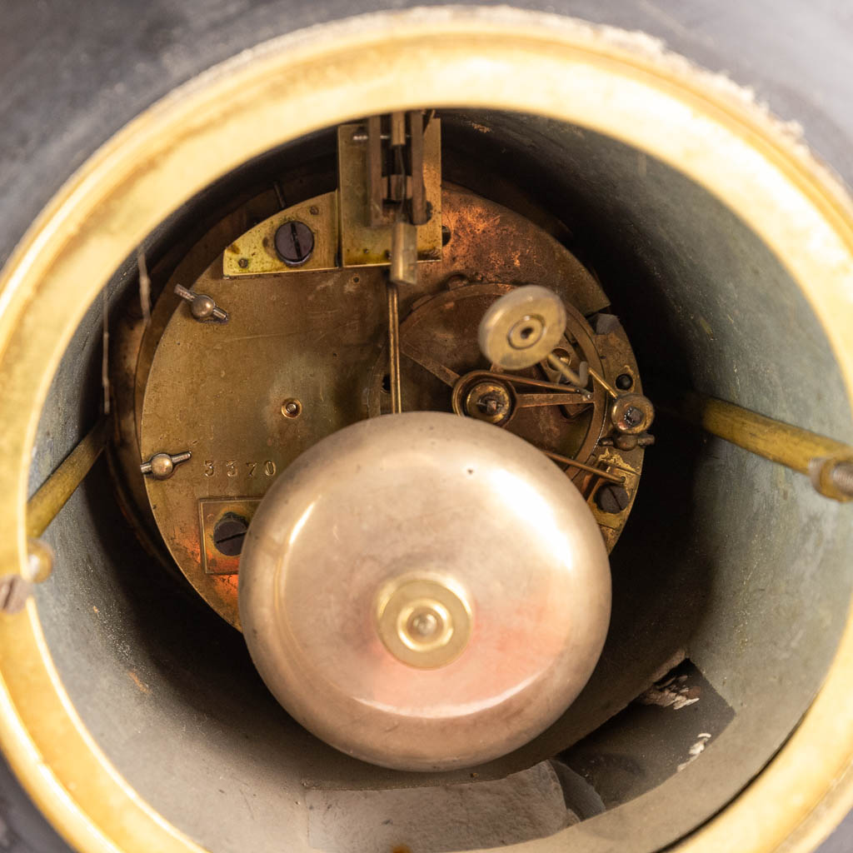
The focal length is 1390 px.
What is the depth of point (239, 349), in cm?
25.9
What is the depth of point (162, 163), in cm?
18.5
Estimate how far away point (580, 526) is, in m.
0.217
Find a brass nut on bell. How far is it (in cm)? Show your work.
Location: (423, 620)
Edges: (380, 591), (464, 647)
Span in the image = sqrt((464 - 380)^2 + (647 - 591)^2) = 101 px
Actual span: about 1.5 cm
Depth = focal length * actual span / span in the image = 1390 * 1.5 / 101 = 20.6 cm
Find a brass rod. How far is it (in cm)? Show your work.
Location: (760, 433)
Edges: (665, 404), (852, 456)
Span in the image = sqrt((852 - 665)^2 + (456 - 404)^2) = 194 px
Actual span: about 3.2 cm
Depth = focal length * actual span / span in the image = 1390 * 3.2 / 194 = 22.9 cm
